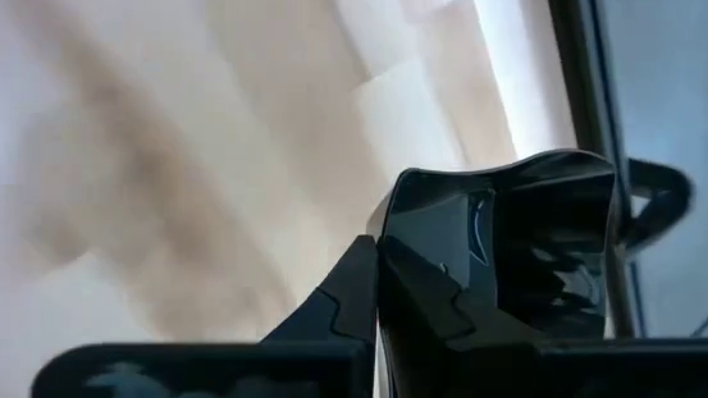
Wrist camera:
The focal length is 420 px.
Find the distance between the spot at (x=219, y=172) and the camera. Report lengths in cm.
18.1
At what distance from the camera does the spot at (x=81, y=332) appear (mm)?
171
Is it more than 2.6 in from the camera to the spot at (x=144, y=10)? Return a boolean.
true
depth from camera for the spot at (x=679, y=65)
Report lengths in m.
1.659
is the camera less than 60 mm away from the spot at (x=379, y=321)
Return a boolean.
false
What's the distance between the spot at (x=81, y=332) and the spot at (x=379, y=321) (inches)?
5.7
